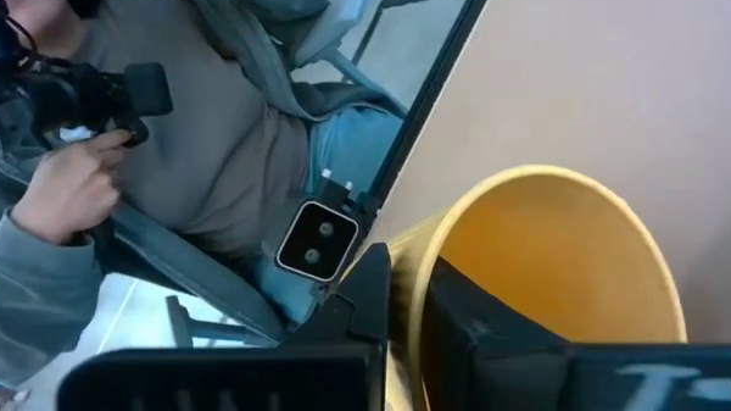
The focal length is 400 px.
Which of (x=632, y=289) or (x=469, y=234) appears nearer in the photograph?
(x=632, y=289)

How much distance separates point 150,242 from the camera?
27.53 inches

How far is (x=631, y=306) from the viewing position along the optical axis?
0.369ft

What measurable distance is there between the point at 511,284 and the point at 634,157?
81 millimetres

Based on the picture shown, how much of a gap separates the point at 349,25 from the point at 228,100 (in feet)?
0.868

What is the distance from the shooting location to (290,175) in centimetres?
80.2

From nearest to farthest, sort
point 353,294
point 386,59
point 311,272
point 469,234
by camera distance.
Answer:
point 353,294, point 469,234, point 311,272, point 386,59

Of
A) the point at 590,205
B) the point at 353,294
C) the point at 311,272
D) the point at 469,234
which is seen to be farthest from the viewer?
the point at 311,272

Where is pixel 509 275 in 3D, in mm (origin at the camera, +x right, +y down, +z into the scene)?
(49, 24, 136)

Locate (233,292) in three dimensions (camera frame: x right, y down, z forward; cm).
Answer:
(-24.6, 16.1, 74.7)

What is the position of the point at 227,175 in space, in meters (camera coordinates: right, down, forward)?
(-0.257, -0.057, 0.747)

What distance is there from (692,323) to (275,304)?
2.332ft

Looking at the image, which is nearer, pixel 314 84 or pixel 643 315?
pixel 643 315

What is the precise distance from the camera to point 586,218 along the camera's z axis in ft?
0.368

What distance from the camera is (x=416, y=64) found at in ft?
5.430

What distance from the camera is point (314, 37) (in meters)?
0.722

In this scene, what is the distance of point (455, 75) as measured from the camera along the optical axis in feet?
0.846

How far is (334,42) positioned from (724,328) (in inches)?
27.99

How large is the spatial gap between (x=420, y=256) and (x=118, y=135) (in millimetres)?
508

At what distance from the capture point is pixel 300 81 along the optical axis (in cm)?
82.6

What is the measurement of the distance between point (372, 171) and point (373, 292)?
1.984ft

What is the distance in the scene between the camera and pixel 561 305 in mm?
128
